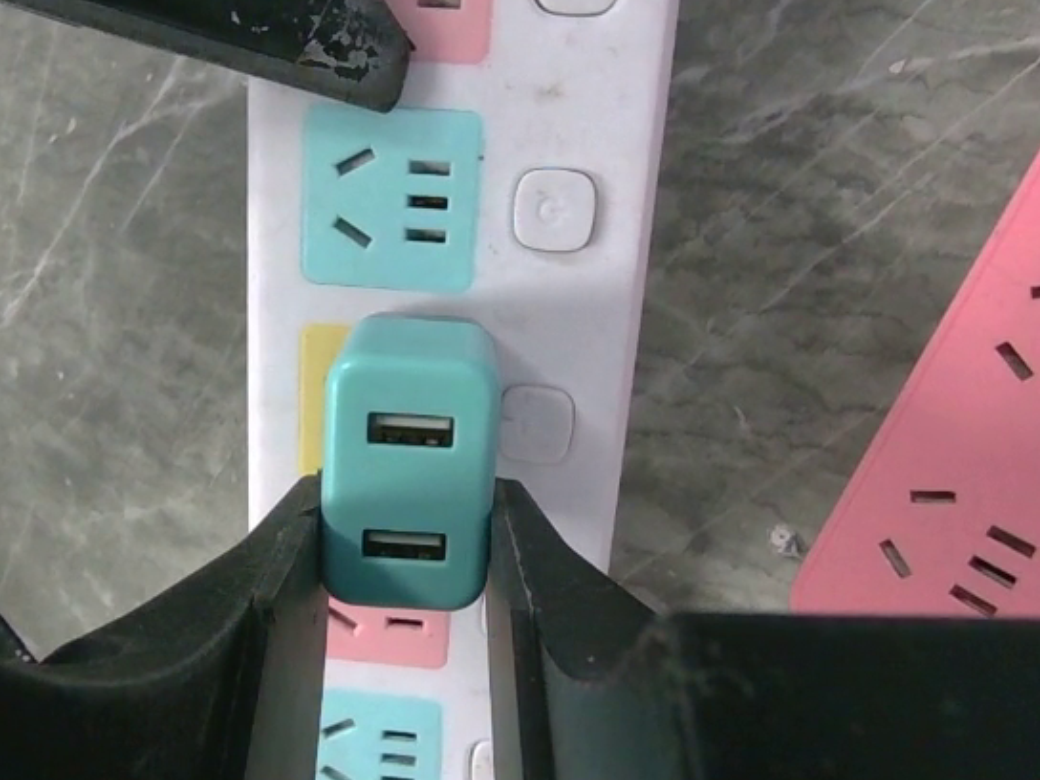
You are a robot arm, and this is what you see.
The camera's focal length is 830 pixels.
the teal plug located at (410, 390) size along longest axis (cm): 4.9
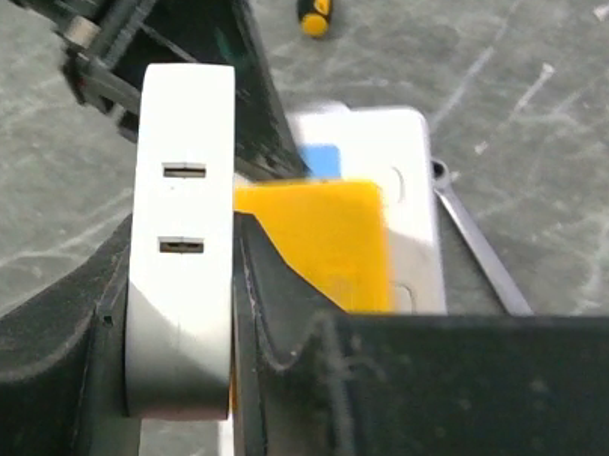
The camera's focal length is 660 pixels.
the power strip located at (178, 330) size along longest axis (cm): 5.9
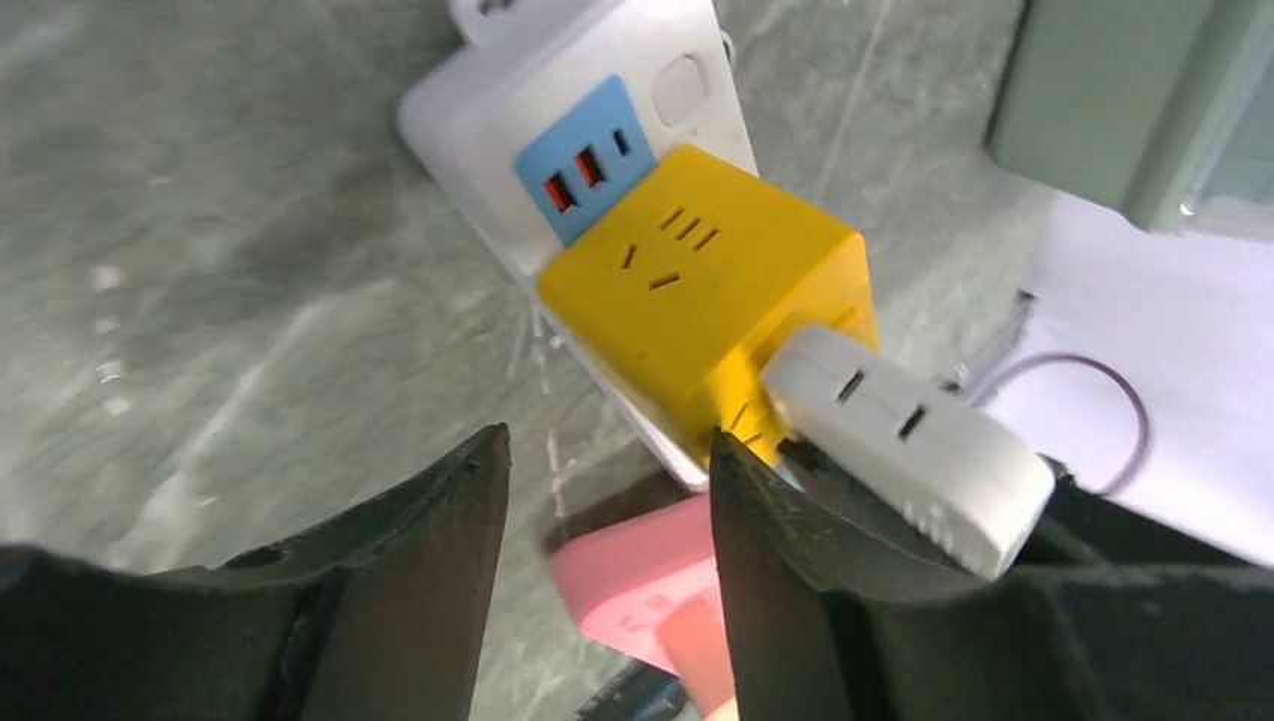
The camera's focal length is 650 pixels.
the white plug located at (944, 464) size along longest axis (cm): 5.4
